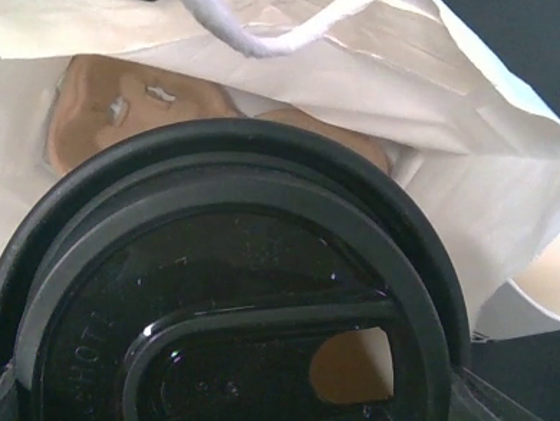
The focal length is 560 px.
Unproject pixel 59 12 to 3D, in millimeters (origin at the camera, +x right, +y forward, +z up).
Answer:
(-59, 144, 53)

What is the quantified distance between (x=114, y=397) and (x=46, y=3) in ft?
0.346

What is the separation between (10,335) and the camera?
3.71 inches

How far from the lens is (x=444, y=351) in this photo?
0.094 m

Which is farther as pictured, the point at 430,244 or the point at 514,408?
the point at 430,244

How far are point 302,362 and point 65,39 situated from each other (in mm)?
111

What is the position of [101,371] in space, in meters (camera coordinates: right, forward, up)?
(-0.029, 0.088, -0.026)

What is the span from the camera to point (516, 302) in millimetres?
313

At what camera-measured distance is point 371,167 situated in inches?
3.97

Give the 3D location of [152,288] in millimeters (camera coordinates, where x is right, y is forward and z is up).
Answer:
(-20, 88, -12)

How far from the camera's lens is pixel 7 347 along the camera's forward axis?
0.094 meters

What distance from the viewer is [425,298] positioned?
9.4 centimetres

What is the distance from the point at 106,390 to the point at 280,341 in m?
0.029

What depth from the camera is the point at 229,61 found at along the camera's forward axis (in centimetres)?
16.2

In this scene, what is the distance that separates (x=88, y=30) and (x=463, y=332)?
12.0 cm

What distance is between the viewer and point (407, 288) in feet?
0.304

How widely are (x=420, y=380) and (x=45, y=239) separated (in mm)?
67

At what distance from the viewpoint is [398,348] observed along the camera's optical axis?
0.095 m
